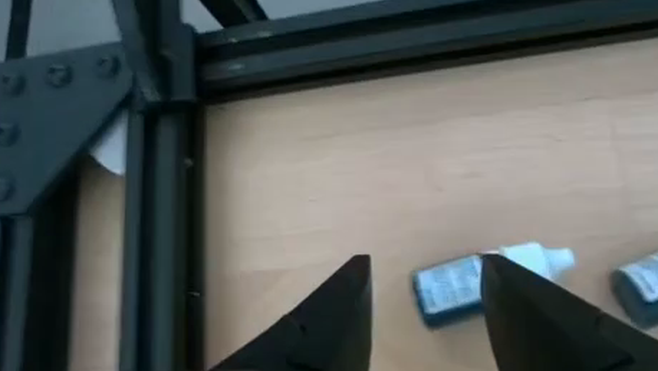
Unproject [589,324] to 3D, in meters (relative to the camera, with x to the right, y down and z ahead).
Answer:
(0.040, 0.021, 0.066)

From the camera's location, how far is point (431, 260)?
156mm

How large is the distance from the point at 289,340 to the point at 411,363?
0.316ft

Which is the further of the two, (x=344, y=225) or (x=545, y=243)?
(x=344, y=225)

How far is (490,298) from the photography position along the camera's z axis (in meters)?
0.10

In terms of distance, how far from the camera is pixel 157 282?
0.17m

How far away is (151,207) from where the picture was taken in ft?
0.56

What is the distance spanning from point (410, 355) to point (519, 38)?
0.11 metres

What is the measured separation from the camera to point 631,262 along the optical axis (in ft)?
0.45

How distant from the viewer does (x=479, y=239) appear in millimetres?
153

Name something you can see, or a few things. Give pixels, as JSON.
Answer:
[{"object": "white cap", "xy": [533, 259]}]

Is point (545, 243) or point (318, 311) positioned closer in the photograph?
point (318, 311)

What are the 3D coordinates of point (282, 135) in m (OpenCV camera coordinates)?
(-0.017, -0.019, 0.182)

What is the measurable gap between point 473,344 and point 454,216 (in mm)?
43

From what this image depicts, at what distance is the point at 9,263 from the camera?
182 millimetres

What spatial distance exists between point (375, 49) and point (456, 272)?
81 millimetres

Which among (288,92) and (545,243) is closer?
(545,243)

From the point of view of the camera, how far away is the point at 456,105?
166 millimetres
